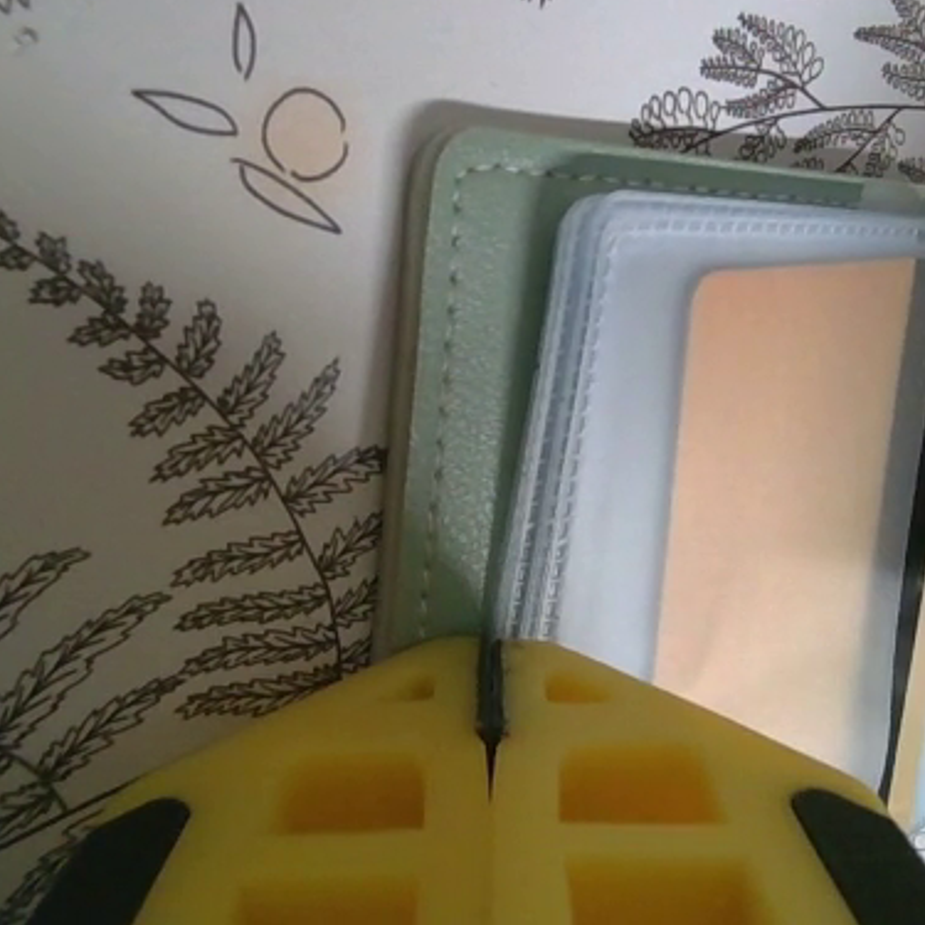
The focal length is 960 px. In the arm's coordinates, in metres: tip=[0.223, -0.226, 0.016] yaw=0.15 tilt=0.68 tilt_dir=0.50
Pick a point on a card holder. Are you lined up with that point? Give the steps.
Card holder: pixel (462, 410)
Going straight down, the gripper lands at: (459, 666)
Error right in the image: about -0.001 m
Error up in the image: about 0.028 m
Image right, in the arm's axes = (cos(yaw), sin(yaw)) = (cos(0.15), sin(0.15)) = (0.989, 0.149)
Image up, in the arm's axes = (-sin(yaw), cos(yaw)) = (-0.149, 0.989)
Move = error right * image right + error up * image up = -0.001 * (0.989, 0.149) + 0.028 * (-0.149, 0.989) = (-0.005, 0.028) m
Goal = tip + move = (0.223, -0.226) + (-0.005, 0.028) = (0.218, -0.198) m
Distance to move = sqrt((-0.005)^2 + 0.028^2) = 0.028 m
Lined up (within 0.02 m)? 0.028 >= 0.02, so no
